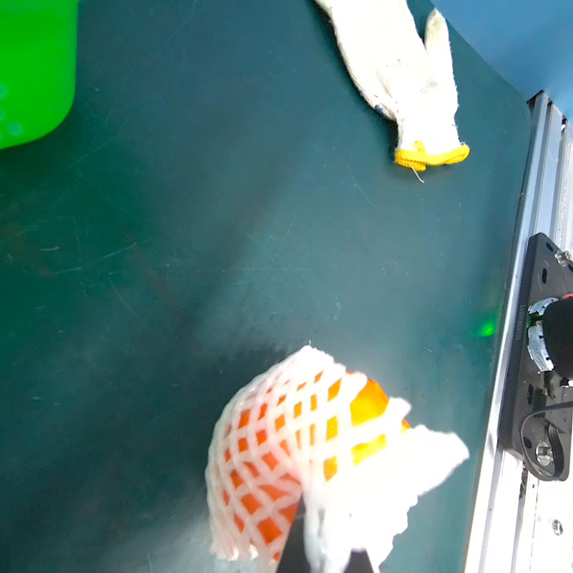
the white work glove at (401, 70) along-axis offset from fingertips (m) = 0.234
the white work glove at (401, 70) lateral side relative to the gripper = right
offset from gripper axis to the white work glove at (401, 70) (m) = right by 0.059; up by 0.128
